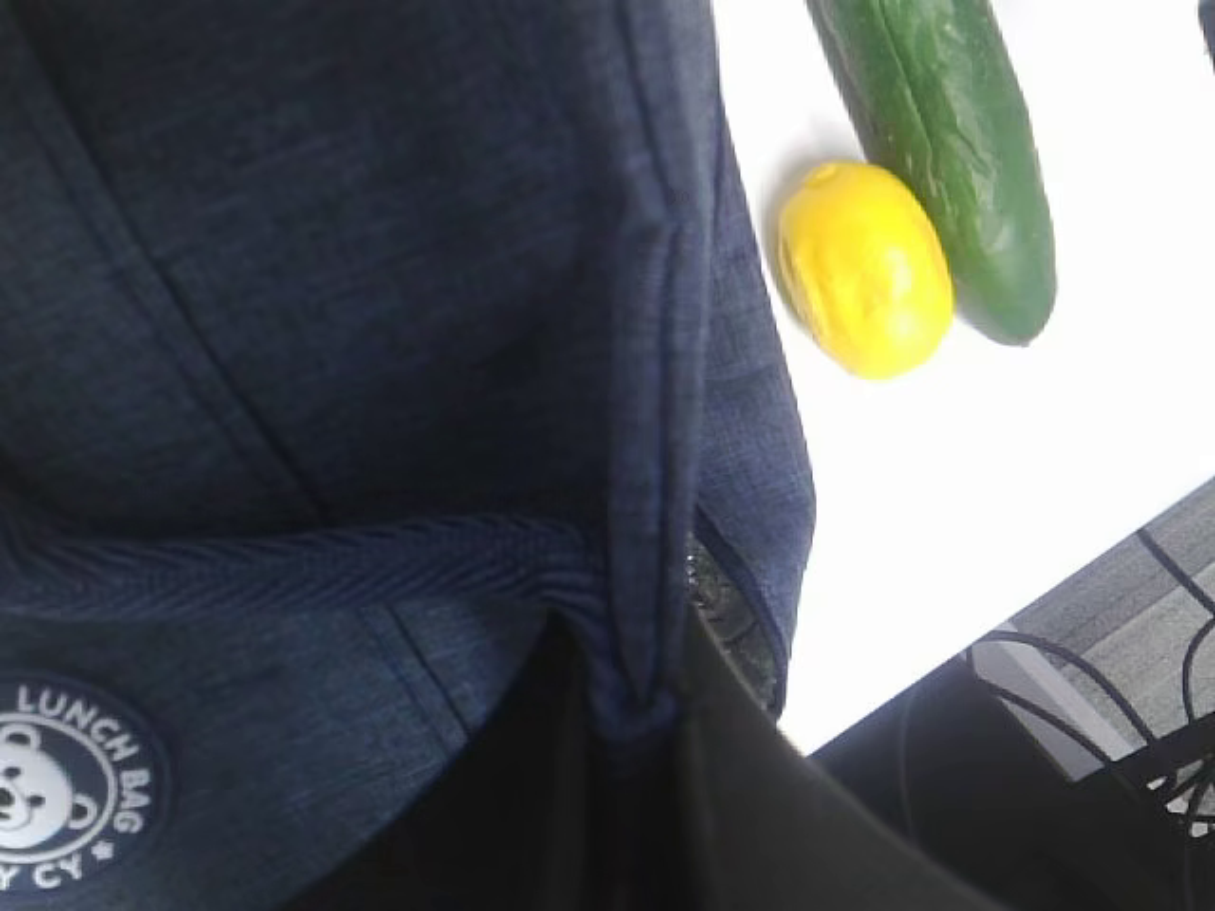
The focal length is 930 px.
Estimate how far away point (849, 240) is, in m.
0.290
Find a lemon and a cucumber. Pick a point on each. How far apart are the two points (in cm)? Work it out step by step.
Lemon: at (862, 257), depth ≈ 29.0 cm
Cucumber: at (921, 67), depth ≈ 28.4 cm
Gap across the image ≈ 5.8 cm
Depth gap = 29.0 - 28.4 = 0.6 cm
Total distance = √(gap across the image² + depth gap²) = √(5.8² + 0.6²) = 5.8 cm
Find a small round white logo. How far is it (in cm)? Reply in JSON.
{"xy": [82, 763], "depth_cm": 16.6}
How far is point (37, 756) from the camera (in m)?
0.166
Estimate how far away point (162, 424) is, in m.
0.157
